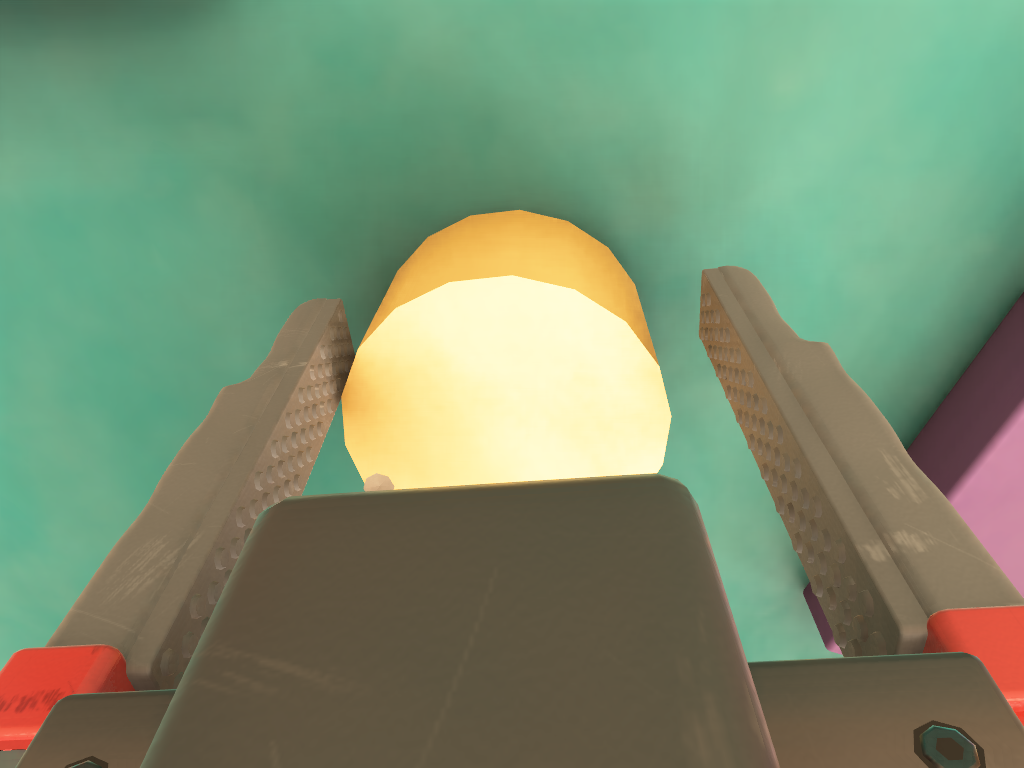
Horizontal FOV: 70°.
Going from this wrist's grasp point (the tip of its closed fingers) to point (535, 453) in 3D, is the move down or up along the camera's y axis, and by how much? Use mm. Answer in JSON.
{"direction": "down", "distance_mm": 30}

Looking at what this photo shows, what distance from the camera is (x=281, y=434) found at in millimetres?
124

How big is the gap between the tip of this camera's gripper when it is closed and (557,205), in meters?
0.03

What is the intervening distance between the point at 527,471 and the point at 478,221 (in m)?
0.06

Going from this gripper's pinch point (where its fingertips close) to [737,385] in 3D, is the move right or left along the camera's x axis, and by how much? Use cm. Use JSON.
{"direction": "right", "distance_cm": 4.0}

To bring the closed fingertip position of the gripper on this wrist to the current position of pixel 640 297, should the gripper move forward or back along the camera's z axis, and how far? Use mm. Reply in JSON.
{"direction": "forward", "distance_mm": 24}

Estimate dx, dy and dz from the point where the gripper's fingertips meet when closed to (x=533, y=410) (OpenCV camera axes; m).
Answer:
(0.002, 0.021, -0.022)

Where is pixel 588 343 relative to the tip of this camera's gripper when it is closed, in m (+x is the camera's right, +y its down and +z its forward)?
(0.012, 0.008, -0.027)

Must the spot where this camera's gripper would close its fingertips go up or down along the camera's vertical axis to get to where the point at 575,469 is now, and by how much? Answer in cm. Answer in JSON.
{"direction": "down", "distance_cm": 3.4}

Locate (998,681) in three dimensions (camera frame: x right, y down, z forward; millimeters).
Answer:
(45, 28, 68)

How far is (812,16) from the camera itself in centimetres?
15.9

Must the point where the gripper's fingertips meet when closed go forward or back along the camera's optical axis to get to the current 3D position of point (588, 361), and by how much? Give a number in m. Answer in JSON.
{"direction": "back", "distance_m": 0.026}

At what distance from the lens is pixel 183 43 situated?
0.17 metres

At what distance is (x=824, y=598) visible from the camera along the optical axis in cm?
9.6

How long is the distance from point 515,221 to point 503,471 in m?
0.06

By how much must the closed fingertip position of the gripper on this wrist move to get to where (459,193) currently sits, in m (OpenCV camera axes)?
(-0.015, -0.032, 0.012)

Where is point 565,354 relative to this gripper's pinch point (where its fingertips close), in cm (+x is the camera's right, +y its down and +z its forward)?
(0.8, 1.0, -2.7)

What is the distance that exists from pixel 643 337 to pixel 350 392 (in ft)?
0.20

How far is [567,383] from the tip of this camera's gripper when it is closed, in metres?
0.03

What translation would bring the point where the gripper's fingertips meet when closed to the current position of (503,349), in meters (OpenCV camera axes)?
(-0.004, 0.009, -0.028)
